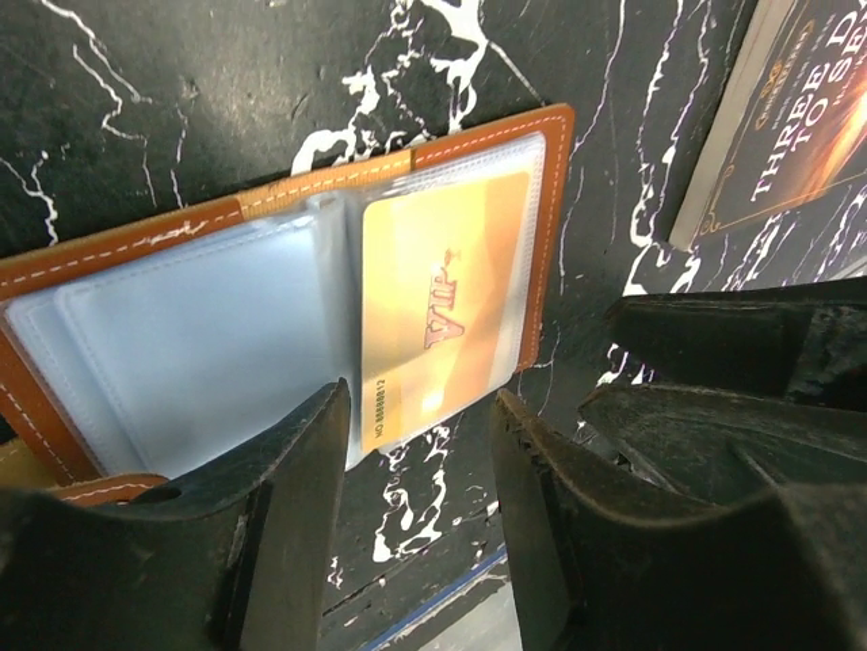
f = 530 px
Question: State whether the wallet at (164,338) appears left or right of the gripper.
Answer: left

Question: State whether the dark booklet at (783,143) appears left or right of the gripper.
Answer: right

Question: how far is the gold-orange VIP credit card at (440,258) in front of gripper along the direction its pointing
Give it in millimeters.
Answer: 27

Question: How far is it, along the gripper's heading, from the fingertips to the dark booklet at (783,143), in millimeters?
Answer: 136

